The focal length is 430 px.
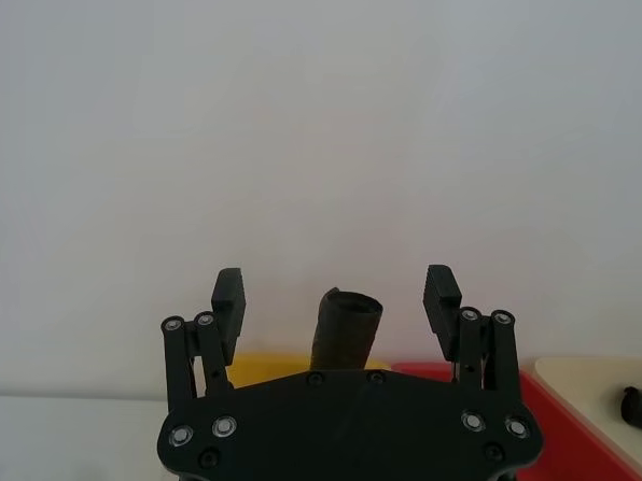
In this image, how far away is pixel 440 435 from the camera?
10.5cm

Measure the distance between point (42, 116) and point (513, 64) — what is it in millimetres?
442

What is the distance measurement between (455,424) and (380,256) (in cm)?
36.1

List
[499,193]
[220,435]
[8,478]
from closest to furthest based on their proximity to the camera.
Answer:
[220,435]
[8,478]
[499,193]

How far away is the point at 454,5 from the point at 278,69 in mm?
174

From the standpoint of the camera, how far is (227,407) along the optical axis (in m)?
0.11

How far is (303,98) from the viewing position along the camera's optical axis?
40.1 centimetres

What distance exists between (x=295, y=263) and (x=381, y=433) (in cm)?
35.3

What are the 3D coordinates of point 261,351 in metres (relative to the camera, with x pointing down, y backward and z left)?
(0.129, -0.491, 0.069)

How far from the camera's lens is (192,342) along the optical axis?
14.8 cm

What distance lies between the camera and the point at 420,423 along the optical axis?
10.7 cm

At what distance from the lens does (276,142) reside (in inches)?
16.10

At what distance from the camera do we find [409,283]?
483mm

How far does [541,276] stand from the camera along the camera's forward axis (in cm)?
49.7

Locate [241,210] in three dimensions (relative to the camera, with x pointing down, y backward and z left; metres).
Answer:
(-0.030, -0.425, 0.079)

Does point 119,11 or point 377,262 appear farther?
point 377,262

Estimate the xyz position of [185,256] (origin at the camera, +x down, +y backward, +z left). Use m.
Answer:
(0.016, -0.429, 0.137)

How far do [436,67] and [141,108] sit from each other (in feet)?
0.92

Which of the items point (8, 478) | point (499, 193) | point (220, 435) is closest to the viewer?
point (220, 435)

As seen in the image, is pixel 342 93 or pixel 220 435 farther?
pixel 342 93

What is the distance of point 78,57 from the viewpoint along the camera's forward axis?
36.7 centimetres

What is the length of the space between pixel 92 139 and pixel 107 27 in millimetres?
97
